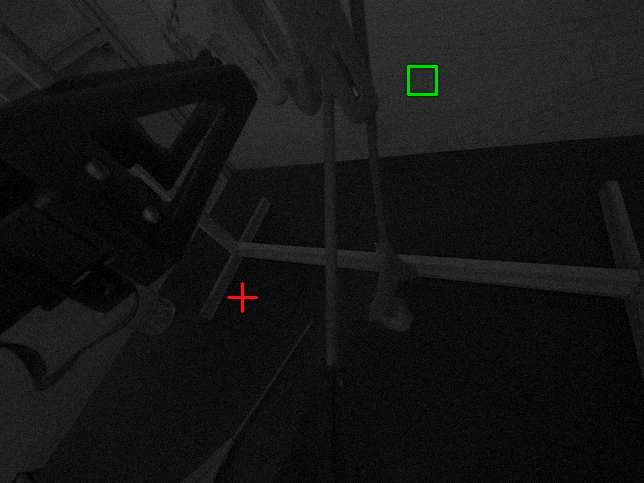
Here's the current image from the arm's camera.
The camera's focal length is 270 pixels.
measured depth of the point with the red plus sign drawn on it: 523 mm
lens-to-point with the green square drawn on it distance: 459 mm
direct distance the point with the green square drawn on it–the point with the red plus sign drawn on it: 489 mm
